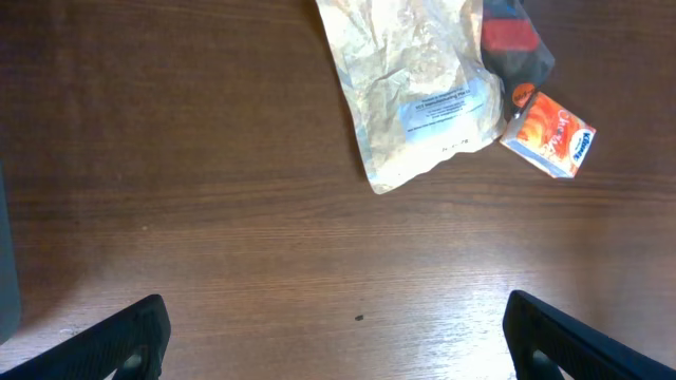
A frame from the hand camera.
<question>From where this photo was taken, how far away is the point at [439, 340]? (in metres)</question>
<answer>0.340 m.</answer>
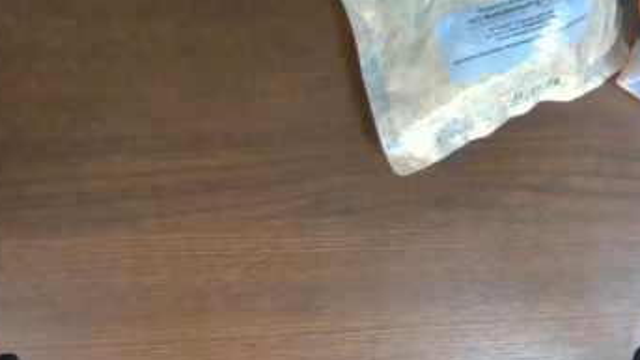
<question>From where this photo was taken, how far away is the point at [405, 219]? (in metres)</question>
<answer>0.320 m.</answer>
